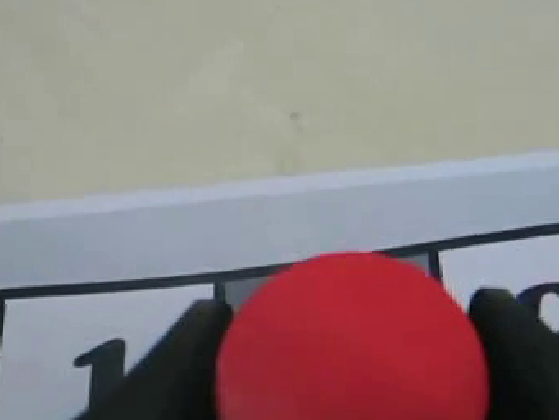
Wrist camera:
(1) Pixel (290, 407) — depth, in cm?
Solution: Approximately 9.8 centimeters.
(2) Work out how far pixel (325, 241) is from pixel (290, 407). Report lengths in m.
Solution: Approximately 0.081 meters.
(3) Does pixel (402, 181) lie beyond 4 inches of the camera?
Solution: Yes.
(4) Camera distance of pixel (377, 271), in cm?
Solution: Approximately 10.9 centimeters.
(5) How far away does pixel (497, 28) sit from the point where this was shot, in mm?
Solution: Approximately 197 millimeters.
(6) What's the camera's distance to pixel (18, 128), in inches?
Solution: Approximately 7.9 inches.
